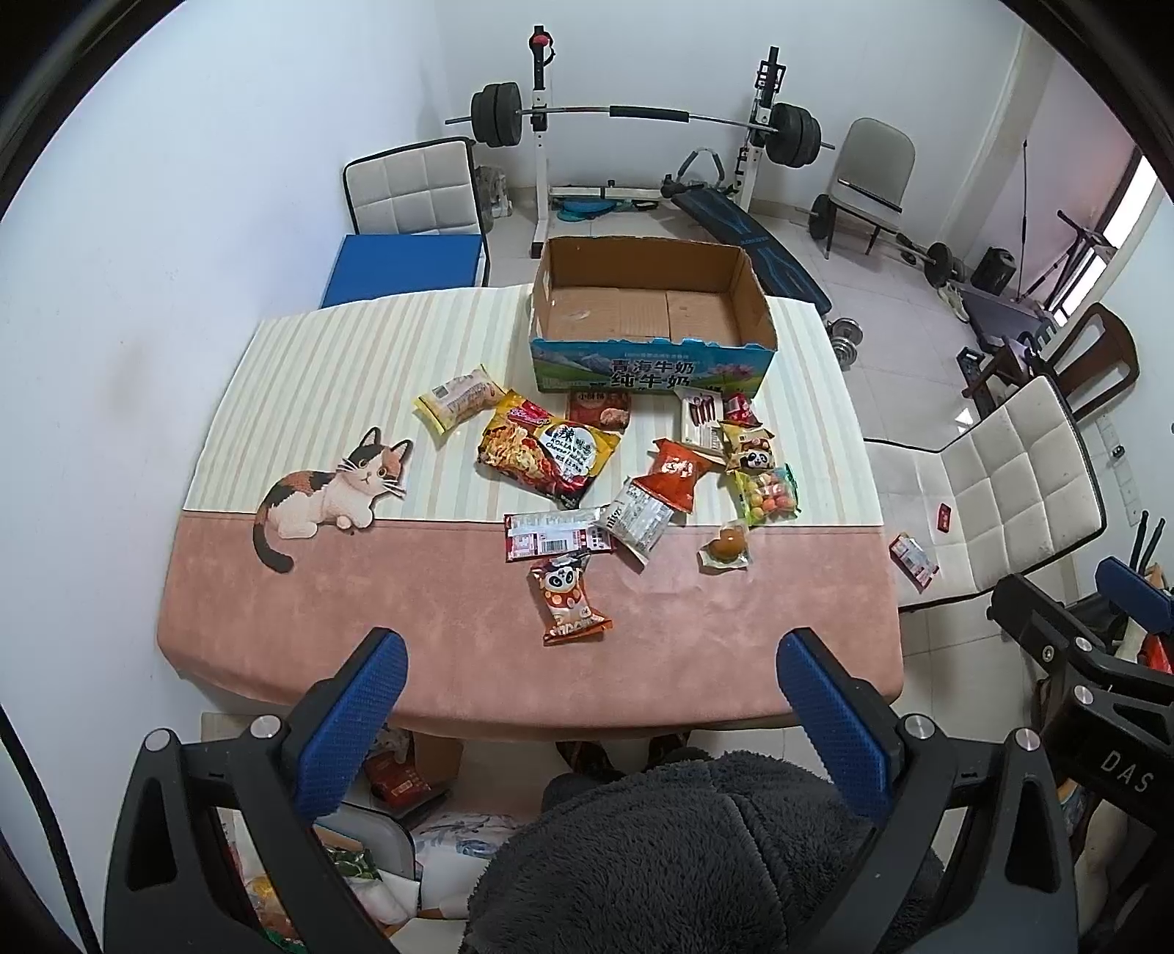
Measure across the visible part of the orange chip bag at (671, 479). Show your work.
True span ~ 7.6 cm
Endpoints: (661, 498), (689, 448)
Apparent span = sqrt((689 - 661)**2 + (498 - 448)**2) = 57 px
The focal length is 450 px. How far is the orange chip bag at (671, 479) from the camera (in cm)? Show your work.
Distance from the camera = focal length * true span / apparent span = 450 * 7.6 / 57 = 60.0 cm
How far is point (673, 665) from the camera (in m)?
0.498
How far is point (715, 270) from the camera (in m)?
0.691
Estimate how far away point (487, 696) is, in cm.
48.2
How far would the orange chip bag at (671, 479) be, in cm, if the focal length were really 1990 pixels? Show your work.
Distance from the camera = focal length * true span / apparent span = 1990 * 7.6 / 57 = 265.3 cm
